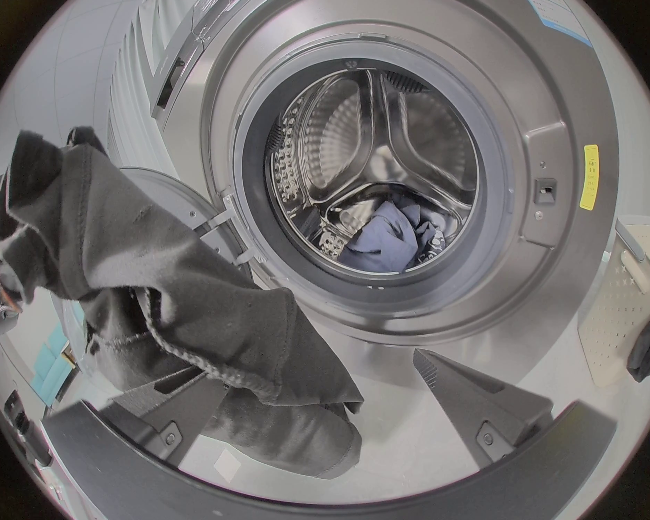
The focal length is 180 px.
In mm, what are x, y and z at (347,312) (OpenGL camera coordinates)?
(38, -88, -291)

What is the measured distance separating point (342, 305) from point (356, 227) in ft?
1.058

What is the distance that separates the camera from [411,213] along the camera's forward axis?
1.327 feet

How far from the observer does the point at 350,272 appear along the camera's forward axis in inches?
13.12

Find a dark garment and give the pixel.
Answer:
(646, 352)

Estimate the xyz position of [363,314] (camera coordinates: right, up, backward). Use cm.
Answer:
(6.0, -8.5, -27.0)

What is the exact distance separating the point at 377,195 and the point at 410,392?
1.707 feet

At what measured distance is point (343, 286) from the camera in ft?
1.018

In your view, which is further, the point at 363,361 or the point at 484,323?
the point at 363,361

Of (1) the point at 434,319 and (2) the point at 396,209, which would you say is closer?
(1) the point at 434,319

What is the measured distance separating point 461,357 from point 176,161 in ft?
2.021

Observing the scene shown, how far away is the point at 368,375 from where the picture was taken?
41.7 centimetres

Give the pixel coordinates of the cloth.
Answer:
[199,299]

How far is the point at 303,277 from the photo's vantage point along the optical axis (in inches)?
11.80

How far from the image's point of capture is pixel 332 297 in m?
0.289

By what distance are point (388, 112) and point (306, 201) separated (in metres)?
0.339

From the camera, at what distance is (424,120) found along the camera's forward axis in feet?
0.971

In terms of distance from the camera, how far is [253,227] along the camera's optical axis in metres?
0.272

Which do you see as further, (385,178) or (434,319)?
(385,178)
